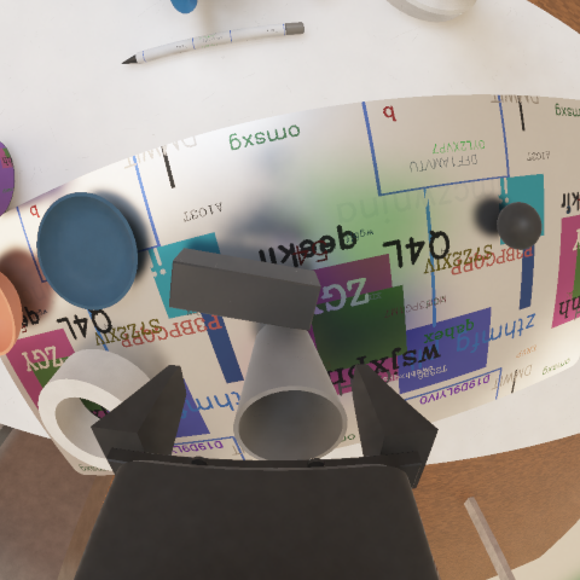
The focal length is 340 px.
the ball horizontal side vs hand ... Right.
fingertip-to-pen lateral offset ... Left by 3.8 cm.
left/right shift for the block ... Left by 2.0 cm.
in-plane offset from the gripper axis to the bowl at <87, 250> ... Left by 14.9 cm; up by 3.1 cm.
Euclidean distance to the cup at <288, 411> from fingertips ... 11.0 cm.
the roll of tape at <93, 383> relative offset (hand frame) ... Left by 14.5 cm; down by 6.5 cm; forward by 7.0 cm.
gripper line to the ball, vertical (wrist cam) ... Up by 5.3 cm.
